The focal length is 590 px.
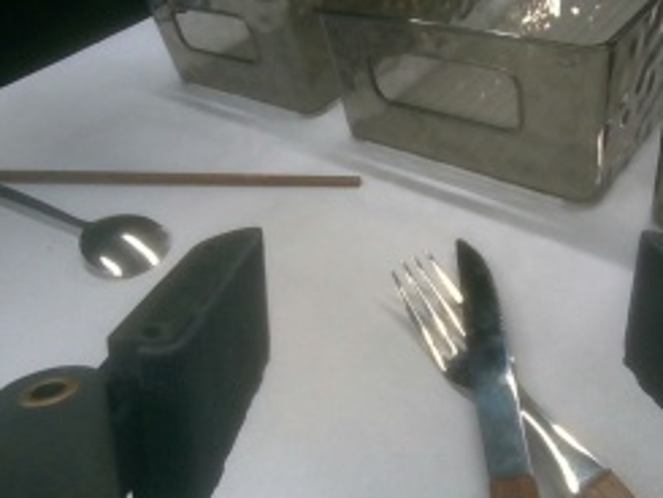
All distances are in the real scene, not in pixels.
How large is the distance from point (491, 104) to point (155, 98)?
25.1 centimetres

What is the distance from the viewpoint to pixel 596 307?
0.699 ft

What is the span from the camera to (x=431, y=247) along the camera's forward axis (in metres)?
0.26

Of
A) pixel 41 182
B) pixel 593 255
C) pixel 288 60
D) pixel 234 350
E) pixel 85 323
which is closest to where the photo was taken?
pixel 234 350

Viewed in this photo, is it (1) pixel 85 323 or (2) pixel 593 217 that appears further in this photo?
(1) pixel 85 323

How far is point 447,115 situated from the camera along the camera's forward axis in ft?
0.90

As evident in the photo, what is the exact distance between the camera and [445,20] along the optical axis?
376 mm

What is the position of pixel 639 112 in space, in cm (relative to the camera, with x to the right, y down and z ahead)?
(13.8, -6.1, 24.7)

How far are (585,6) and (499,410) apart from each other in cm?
33.1

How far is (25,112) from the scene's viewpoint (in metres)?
0.47

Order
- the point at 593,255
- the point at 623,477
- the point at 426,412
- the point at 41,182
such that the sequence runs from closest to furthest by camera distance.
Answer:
the point at 623,477
the point at 426,412
the point at 593,255
the point at 41,182

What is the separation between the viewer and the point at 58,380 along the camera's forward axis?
0.07 m

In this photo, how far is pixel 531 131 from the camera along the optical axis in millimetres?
243

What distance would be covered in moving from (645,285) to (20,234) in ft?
1.11

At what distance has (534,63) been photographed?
0.22m

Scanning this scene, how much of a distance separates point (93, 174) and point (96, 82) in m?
0.15

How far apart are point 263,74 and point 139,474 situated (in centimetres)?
33.1

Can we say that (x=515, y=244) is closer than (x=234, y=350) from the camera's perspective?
No

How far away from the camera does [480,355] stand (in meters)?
0.20

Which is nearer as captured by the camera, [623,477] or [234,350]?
[234,350]

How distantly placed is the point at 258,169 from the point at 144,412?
0.916 ft

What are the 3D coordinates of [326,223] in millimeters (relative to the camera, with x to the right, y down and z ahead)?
(-2, -13, 288)

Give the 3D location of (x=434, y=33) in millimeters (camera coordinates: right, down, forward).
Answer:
(44, -92, 246)
